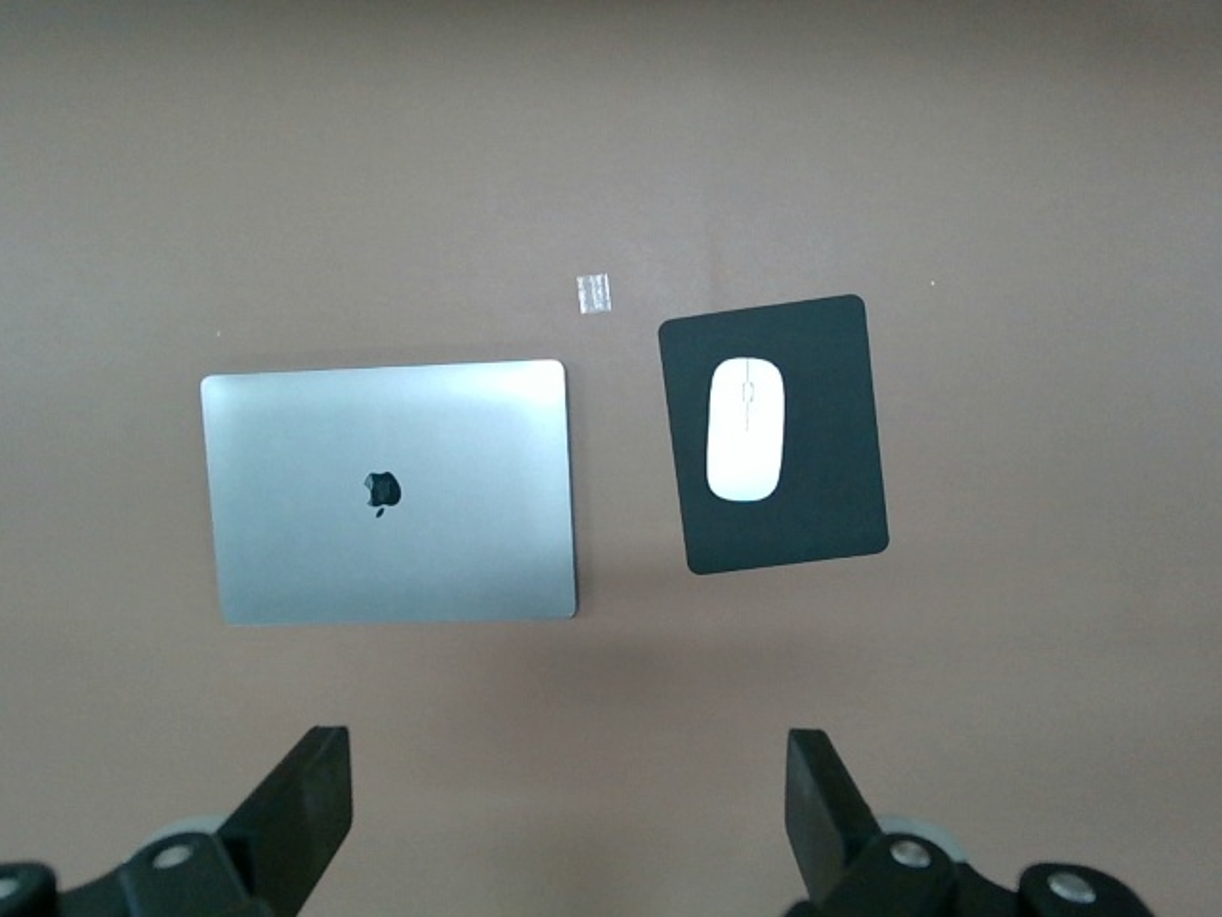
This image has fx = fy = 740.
camera-to-white mouse at pixel x=749, y=390 distance: 590 mm.
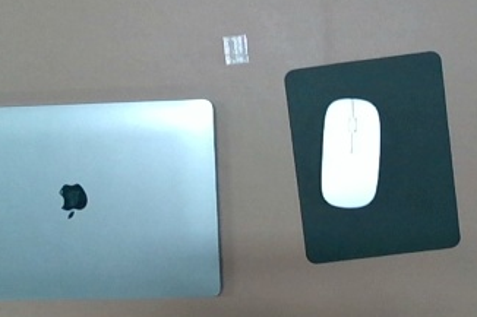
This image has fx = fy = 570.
camera-to-white mouse at pixel x=353, y=120 distance: 594 mm.
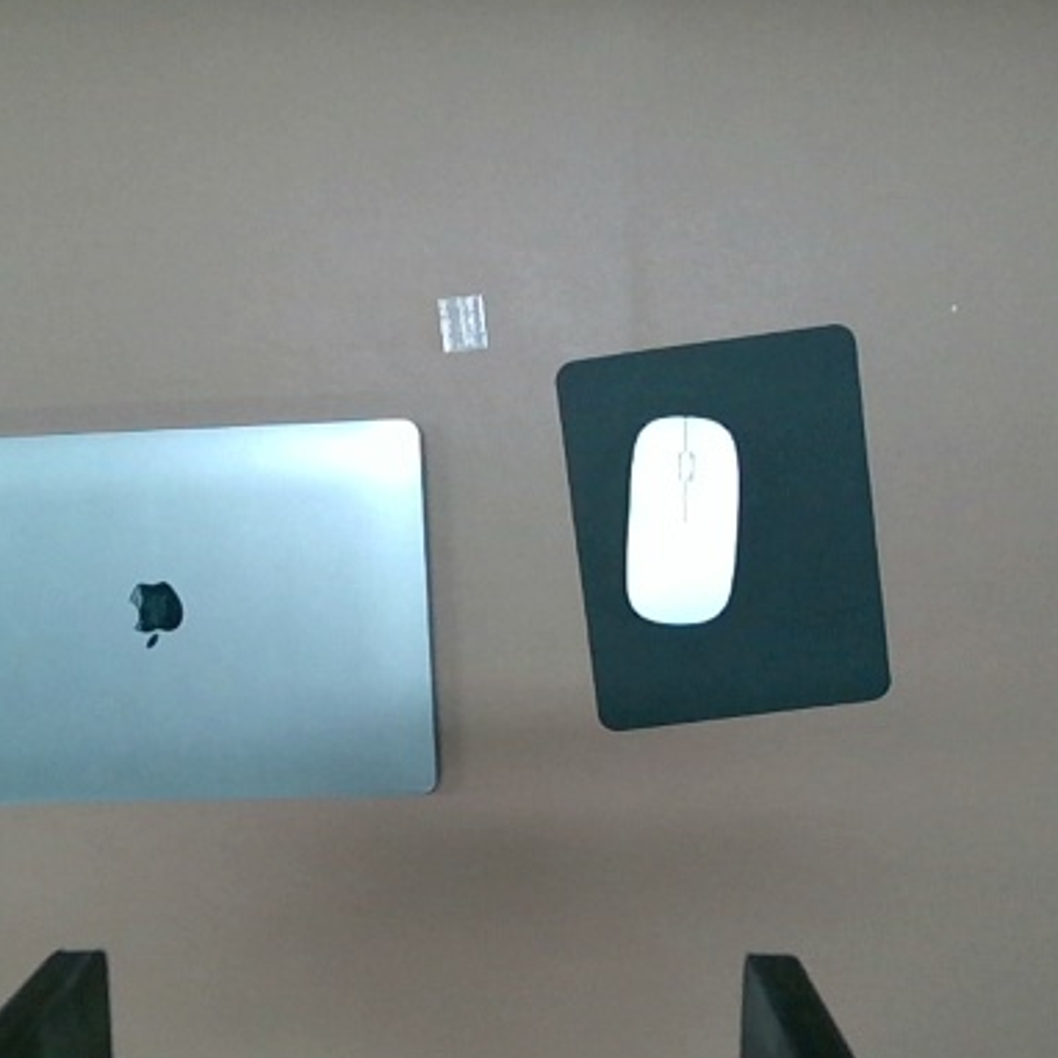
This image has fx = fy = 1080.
camera-to-white mouse at pixel x=682, y=463 distance: 589 mm.
